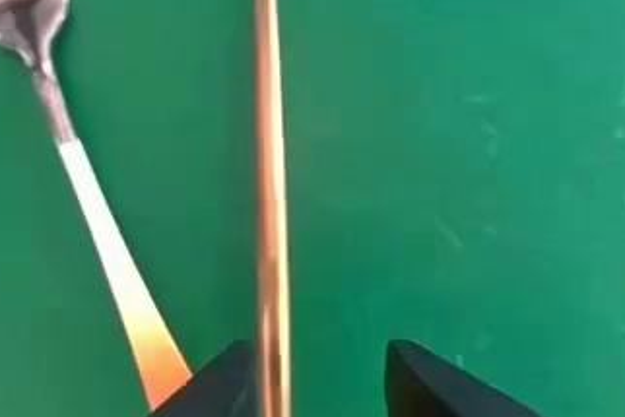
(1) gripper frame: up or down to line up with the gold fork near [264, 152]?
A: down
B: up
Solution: B
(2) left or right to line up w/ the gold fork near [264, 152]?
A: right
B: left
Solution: B
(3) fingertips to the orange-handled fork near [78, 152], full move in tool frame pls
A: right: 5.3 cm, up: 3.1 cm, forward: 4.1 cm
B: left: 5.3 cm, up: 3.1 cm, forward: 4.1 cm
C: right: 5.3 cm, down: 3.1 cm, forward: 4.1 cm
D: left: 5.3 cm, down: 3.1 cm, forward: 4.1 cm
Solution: B
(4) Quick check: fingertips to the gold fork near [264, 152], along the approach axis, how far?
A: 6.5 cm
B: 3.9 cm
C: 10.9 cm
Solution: B
